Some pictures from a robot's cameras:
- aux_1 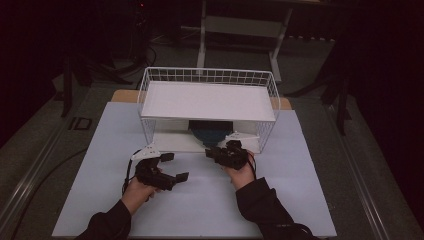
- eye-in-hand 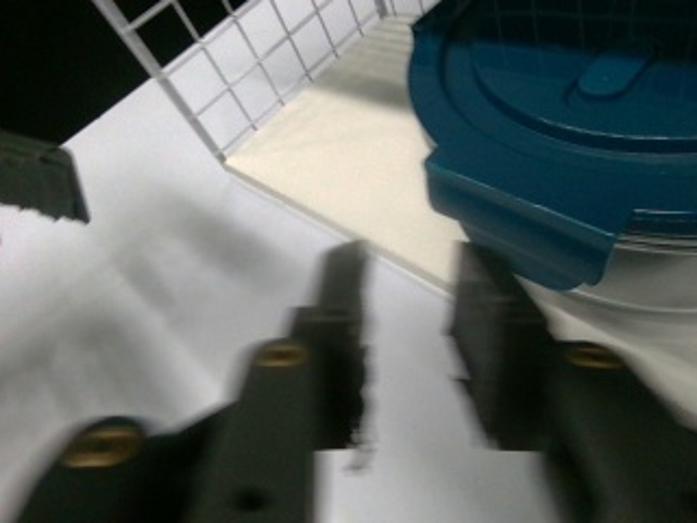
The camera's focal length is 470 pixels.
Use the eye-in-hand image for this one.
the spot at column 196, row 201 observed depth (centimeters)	29.1
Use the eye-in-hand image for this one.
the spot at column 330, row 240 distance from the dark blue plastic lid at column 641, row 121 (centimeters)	15.3
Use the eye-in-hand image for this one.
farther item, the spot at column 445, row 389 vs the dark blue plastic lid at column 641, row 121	spot at column 445, row 389
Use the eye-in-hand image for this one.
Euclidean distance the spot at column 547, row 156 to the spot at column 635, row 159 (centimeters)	1.8
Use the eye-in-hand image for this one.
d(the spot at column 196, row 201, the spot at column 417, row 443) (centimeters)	20.1
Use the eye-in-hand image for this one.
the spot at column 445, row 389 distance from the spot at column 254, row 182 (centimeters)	15.9
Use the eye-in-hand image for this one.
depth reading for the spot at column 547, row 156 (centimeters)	10.7
